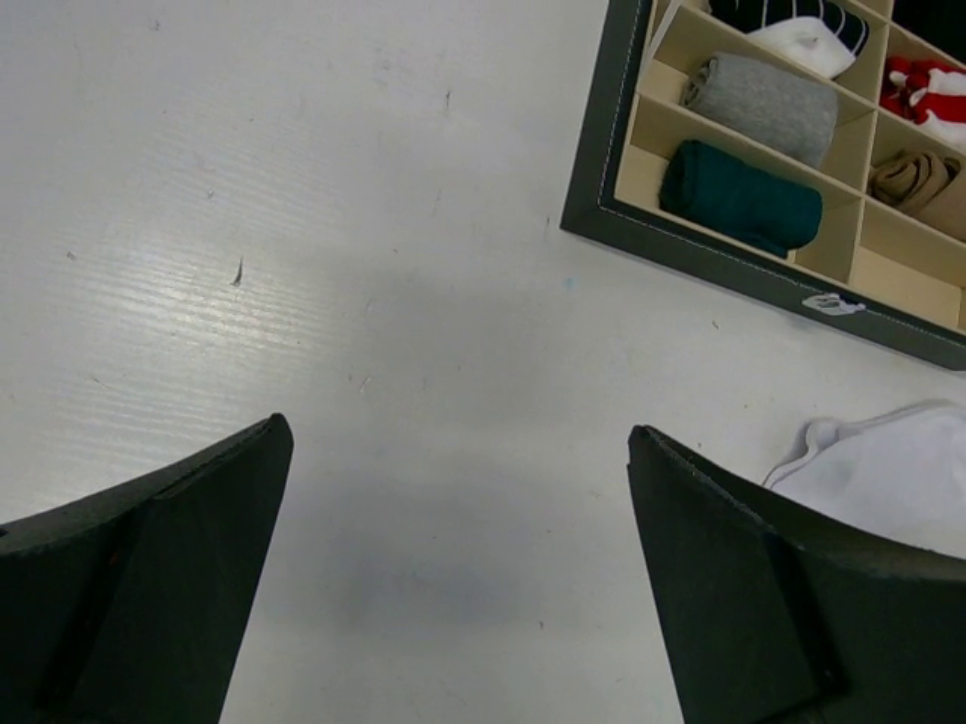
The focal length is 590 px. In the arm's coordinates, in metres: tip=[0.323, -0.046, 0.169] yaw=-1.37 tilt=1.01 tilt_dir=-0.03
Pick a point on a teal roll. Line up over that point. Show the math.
Teal roll: at (770, 211)
Going straight down, the gripper lands at: (363, 427)
Gap right in the image: about 0.214 m
Gap up in the image: about 0.122 m
Image right, in the arm's axes = (cos(yaw), sin(yaw)) = (cos(-1.37), sin(-1.37)) = (0.199, -0.980)
Image up, in the arm's axes = (-sin(yaw), cos(yaw)) = (0.980, 0.199)
Move = gap right * image right + gap up * image up = 0.214 * (0.199, -0.980) + 0.122 * (0.980, 0.199) = (0.162, -0.185) m
Target = tip + move = (0.323, -0.046) + (0.162, -0.185) = (0.485, -0.231) m
Length of the move = sqrt(0.162^2 + (-0.185)^2) = 0.246 m
Lined up before the move (within 0.02 m)? 0.246 >= 0.02, so no
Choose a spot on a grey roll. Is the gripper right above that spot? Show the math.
Grey roll: at (773, 106)
Going straight down, the gripper lands at: (363, 427)
Gap right in the image: about 0.209 m
Gap up in the image: about 0.179 m
Image right, in the arm's axes = (cos(yaw), sin(yaw)) = (cos(-1.37), sin(-1.37)) = (0.199, -0.980)
Image up, in the arm's axes = (-sin(yaw), cos(yaw)) = (0.980, 0.199)
Move = gap right * image right + gap up * image up = 0.209 * (0.199, -0.980) + 0.179 * (0.980, 0.199) = (0.217, -0.169) m
Target = tip + move = (0.323, -0.046) + (0.217, -0.169) = (0.540, -0.215) m
Length of the move = sqrt(0.217^2 + (-0.169)^2) = 0.275 m
Lined up (within 0.02 m)? 0.275 >= 0.02, so no
